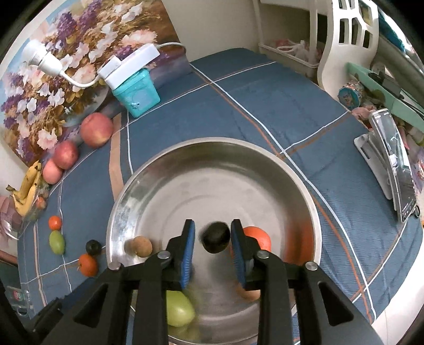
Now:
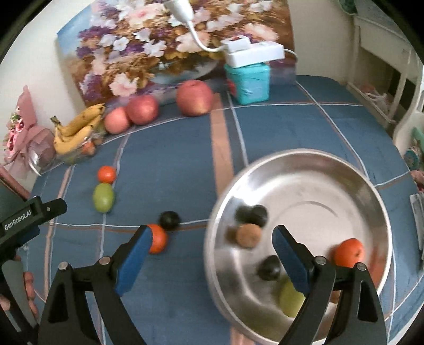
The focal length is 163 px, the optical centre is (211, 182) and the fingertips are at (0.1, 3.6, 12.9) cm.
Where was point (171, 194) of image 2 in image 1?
[93, 224]
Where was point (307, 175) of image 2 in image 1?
[191, 169]
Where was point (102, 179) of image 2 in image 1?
[52, 227]
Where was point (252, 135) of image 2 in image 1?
[138, 148]
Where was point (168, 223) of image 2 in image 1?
[91, 250]
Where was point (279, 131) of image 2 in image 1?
[163, 133]
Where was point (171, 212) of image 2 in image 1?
[90, 241]
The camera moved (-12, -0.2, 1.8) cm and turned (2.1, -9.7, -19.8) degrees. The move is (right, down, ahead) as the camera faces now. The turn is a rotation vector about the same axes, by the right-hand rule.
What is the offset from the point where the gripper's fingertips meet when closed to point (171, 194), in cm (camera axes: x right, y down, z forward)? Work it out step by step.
In image 1: (93, 224)
Lens distortion: too large to triangulate
Depth by eye ~ 22.8 cm
Right of the camera ~ -5.8 cm
Down from the camera ~ 1.8 cm
Offset = (right, down, depth) - fingertips = (-5.8, 1.8, 22.8) - (0.1, 3.6, 12.9) = (-5.9, -1.8, 9.9) cm
Would the fingertips close on that exact spot? no
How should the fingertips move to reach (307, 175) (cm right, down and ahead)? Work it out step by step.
In image 1: (191, 169)
Lens distortion: too large to triangulate
Depth by eye ~ 19.4 cm
Right of the camera ~ 13.0 cm
Down from the camera ~ -0.9 cm
Offset = (right, down, depth) - fingertips = (13.0, -0.9, 19.4) - (0.1, 3.6, 12.9) = (12.9, -4.5, 6.5) cm
Would the fingertips close on that exact spot? no
